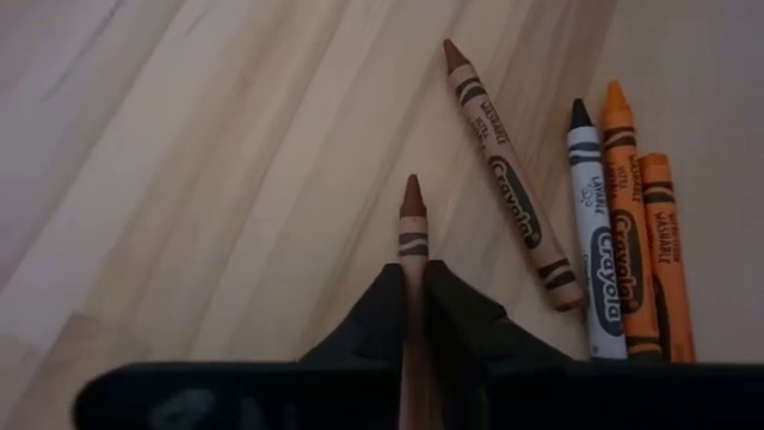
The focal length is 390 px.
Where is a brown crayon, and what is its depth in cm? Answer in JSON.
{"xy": [540, 240], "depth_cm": 8.9}
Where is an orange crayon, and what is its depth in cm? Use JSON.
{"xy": [622, 163], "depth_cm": 9.4}
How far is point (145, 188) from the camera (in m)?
0.099
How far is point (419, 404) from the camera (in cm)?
8.8
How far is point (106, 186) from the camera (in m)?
0.099
